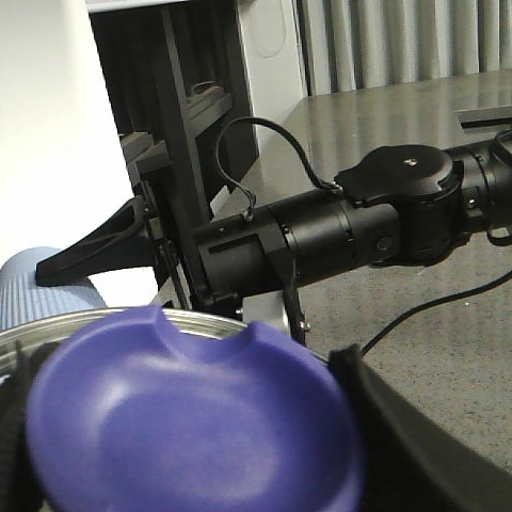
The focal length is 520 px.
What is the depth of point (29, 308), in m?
0.314
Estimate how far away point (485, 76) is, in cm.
215.5
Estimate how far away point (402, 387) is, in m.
0.620
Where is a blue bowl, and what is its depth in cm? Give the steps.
Position in the image: (157, 418)
Endpoints: (28, 409), (349, 409)
Size in pixels = 349 - 28 = 321 px
Actual size ~ 5.2 cm
Depth = focal length * actual size / size in pixels = 520 * 5.2 / 321 = 8.4 cm
